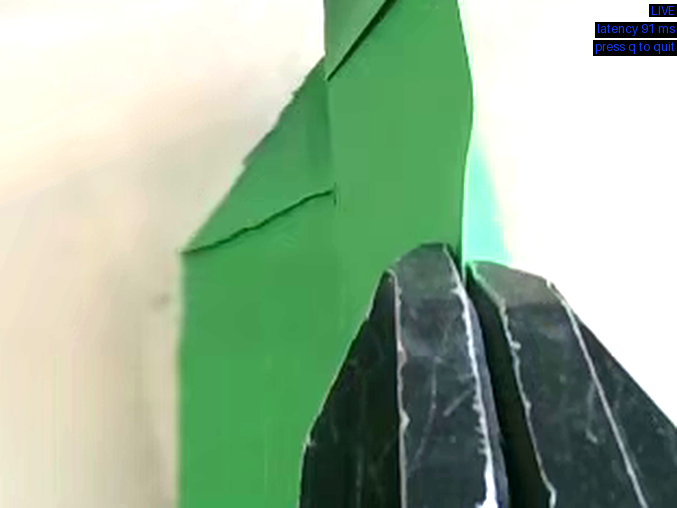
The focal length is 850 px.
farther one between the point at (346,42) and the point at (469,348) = The point at (346,42).
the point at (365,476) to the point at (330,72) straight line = 94 mm.
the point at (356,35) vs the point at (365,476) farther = The point at (356,35).
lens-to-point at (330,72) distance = 145 mm.
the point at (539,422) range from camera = 66 mm.
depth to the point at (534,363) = 71 mm.
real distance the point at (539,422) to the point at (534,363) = 6 mm.
